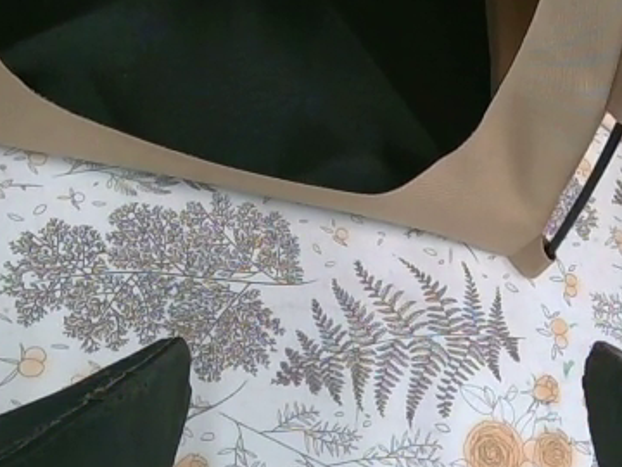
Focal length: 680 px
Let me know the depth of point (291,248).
Its depth is about 39.9 cm.
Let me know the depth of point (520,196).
Its depth is about 37.2 cm.
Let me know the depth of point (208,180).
Its depth is about 39.6 cm.
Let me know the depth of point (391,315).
Its depth is about 39.9 cm.
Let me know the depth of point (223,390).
Its depth is about 35.9 cm.
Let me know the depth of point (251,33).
Its depth is about 44.0 cm.
